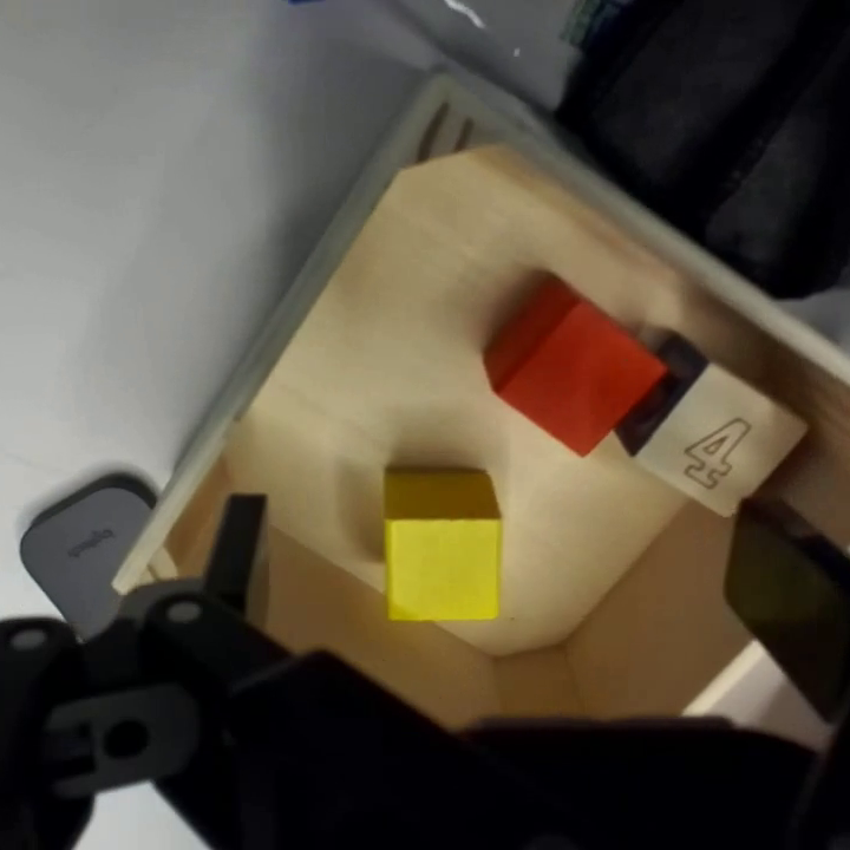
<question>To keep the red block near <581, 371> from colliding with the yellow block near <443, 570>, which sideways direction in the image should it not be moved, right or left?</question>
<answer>Left</answer>
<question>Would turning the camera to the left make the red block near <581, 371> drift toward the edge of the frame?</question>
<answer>Yes</answer>
